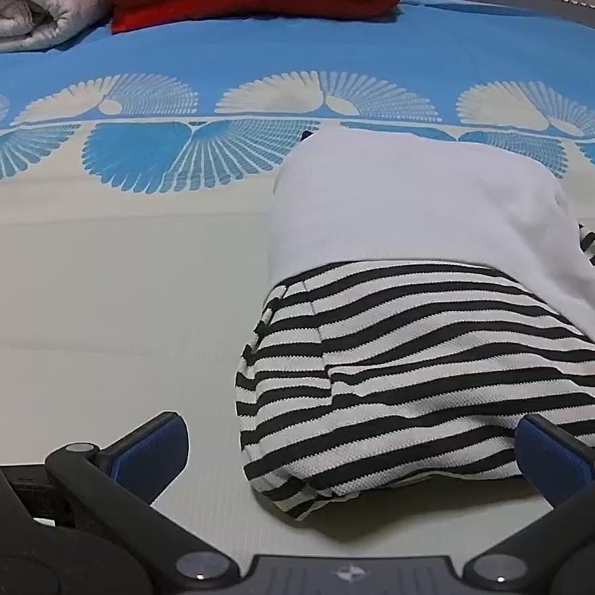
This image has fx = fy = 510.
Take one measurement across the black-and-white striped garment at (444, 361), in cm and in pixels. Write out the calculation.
True size ≈ 11.4 cm
Edge pixels: (426, 261), (467, 478)
Size in pixels = √((467 − 426)² + (478 − 261)²) = 221 px
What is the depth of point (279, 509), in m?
0.26
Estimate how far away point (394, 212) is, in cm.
29.5
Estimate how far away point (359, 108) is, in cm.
59.2
